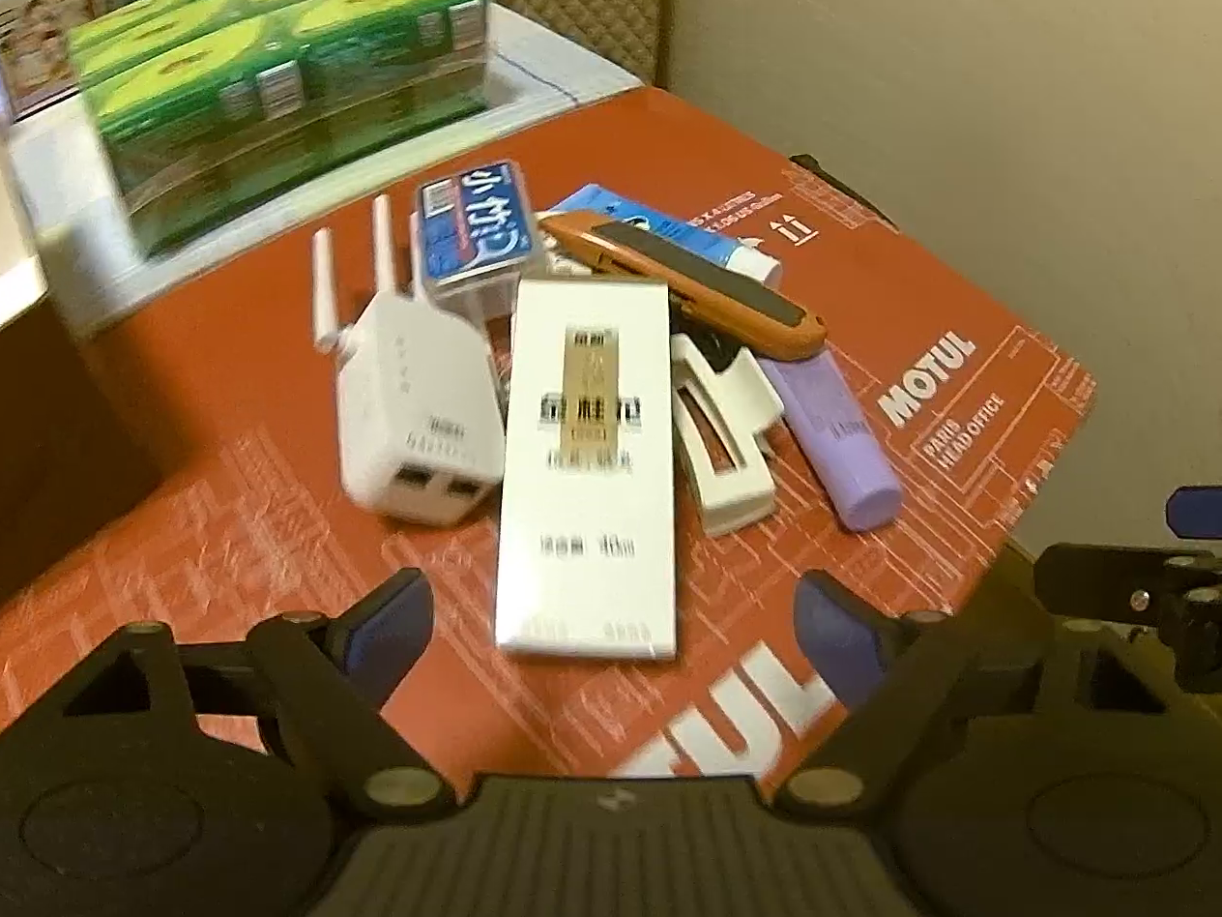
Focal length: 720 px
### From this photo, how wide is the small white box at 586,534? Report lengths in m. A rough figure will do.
0.06 m

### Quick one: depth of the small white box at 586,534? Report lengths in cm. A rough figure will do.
24 cm

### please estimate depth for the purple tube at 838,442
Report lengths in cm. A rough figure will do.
29 cm

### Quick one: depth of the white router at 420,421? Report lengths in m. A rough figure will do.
0.25 m

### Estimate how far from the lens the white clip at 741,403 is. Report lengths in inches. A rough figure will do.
12 in

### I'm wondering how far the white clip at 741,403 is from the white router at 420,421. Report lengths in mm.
132 mm

